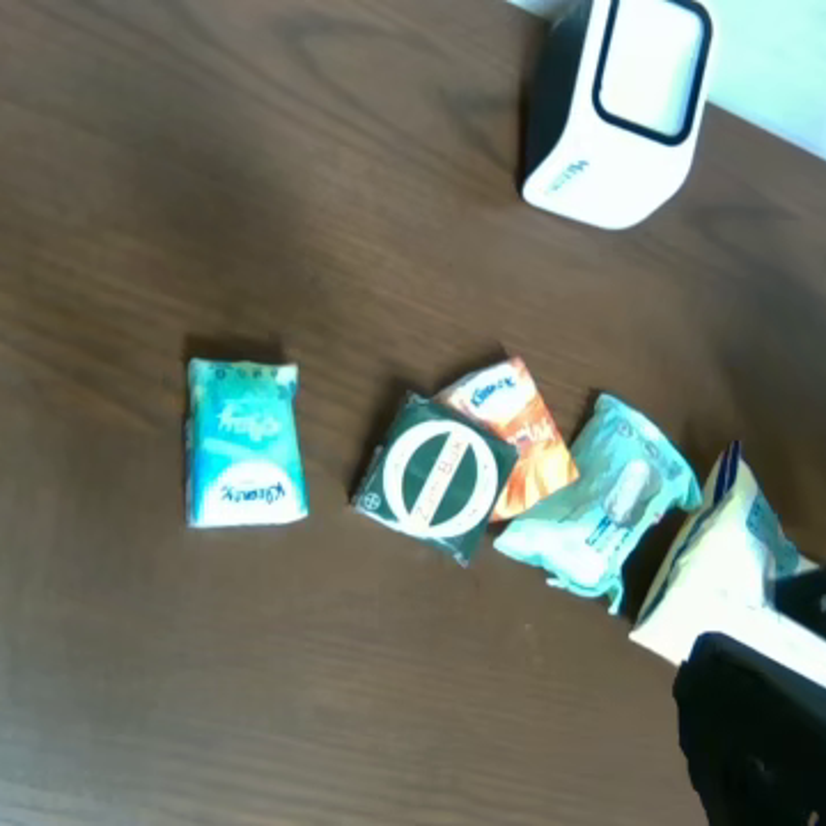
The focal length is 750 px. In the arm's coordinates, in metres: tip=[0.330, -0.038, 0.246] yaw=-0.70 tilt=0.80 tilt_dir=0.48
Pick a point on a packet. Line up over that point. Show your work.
Packet: pixel (246, 473)
Where the gripper would land: (93, 634)
Gap right in the image ≈ 0.056 m
Gap up in the image ≈ 0.070 m
Image right, in the arm's axes = (cos(yaw), sin(yaw)) = (cos(-0.70), sin(-0.70)) = (0.765, -0.644)
Image up, in the arm's axes = (-sin(yaw), cos(yaw)) = (0.644, 0.765)
Move = gap right * image right + gap up * image up = 0.056 * (0.765, -0.644) + 0.070 * (0.644, 0.765) = (0.088, 0.017) m
Goal = tip + move = (0.330, -0.038) + (0.088, 0.017) = (0.418, -0.021) m
Distance to move = sqrt(0.088^2 + 0.017^2) = 0.090 m
Lined up before the move (within 0.02 m)? 0.090 >= 0.02, so no
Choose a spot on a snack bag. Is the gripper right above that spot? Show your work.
Snack bag: pixel (572, 538)
Where the gripper would land: (93, 634)
Gap right in the image ≈ 0.227 m
Gap up in the image ≈ 0.049 m
Image right, in the arm's axes = (cos(yaw), sin(yaw)) = (cos(-0.70), sin(-0.70)) = (0.765, -0.644)
Image up, in the arm's axes = (-sin(yaw), cos(yaw)) = (0.644, 0.765)
Move = gap right * image right + gap up * image up = 0.227 * (0.765, -0.644) + 0.049 * (0.644, 0.765) = (0.205, -0.109) m
Goal = tip + move = (0.330, -0.038) + (0.205, -0.109) = (0.535, -0.147) m
Distance to move = sqrt(0.205^2 + (-0.109)^2) = 0.232 m
Lined up (within 0.02 m)? 0.232 >= 0.02, so no
